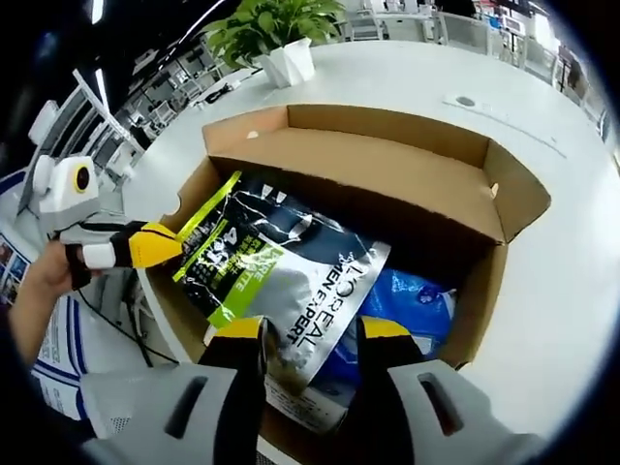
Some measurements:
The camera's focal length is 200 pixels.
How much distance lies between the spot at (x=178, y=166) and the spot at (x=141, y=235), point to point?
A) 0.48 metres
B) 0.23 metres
A
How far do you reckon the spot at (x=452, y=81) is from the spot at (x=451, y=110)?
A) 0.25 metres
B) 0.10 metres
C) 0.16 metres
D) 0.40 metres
C
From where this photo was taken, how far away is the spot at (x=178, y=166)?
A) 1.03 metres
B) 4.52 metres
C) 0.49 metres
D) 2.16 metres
C
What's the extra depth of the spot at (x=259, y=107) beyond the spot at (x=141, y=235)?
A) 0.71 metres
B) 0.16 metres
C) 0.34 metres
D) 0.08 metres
C
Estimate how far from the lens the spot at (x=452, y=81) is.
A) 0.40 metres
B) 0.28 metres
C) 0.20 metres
B
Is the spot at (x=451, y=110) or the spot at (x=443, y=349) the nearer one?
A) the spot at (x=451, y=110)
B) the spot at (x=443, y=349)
B
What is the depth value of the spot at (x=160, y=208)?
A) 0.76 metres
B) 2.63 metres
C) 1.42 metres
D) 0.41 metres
D
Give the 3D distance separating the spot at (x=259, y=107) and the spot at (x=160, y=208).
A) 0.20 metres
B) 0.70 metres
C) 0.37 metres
C
